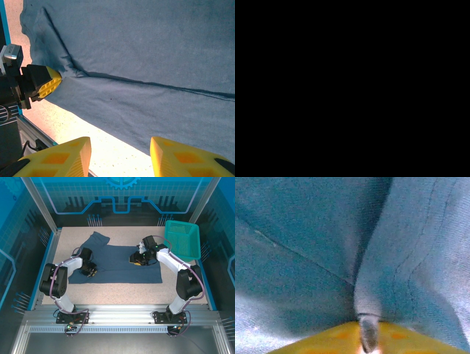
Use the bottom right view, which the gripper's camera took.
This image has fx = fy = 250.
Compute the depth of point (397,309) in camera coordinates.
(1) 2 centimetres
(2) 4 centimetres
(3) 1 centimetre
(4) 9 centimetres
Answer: (4) 9 centimetres
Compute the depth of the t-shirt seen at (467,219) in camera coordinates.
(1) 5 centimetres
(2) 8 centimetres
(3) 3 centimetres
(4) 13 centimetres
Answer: (2) 8 centimetres
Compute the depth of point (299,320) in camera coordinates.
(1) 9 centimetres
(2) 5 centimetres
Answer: (1) 9 centimetres
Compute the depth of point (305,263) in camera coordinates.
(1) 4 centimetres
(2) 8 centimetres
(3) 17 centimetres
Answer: (2) 8 centimetres
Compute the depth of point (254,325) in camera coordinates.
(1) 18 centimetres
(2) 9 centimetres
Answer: (2) 9 centimetres
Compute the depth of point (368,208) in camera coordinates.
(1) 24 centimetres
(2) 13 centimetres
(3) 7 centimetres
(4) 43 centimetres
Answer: (3) 7 centimetres
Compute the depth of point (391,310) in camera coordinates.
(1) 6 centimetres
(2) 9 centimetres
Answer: (2) 9 centimetres
